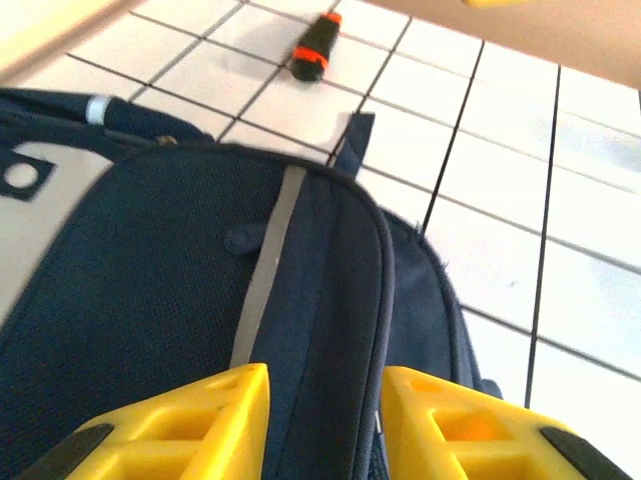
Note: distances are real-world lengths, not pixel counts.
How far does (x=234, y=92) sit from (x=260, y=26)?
13.1 cm

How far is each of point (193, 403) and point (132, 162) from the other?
6.53 inches

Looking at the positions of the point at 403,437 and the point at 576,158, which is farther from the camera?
the point at 576,158

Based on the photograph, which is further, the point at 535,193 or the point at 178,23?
the point at 178,23

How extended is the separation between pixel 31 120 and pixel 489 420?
0.27 meters

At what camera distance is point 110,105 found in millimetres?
265

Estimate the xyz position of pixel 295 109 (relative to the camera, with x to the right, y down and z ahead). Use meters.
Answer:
(-0.023, -0.133, 0.398)

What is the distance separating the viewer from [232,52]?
1.438 feet

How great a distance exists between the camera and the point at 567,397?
0.876ft

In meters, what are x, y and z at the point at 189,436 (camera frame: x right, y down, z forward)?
(-0.024, 0.036, 0.073)

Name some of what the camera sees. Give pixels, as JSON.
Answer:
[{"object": "backpack", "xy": [151, 301]}]

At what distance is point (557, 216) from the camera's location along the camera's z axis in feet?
1.18

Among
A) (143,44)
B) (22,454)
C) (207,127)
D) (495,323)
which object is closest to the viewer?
(22,454)

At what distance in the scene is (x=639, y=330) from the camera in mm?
302

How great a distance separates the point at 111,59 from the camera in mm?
409

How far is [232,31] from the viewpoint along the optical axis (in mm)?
461

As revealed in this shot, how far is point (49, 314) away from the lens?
0.17 metres

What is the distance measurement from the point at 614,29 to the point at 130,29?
584 millimetres
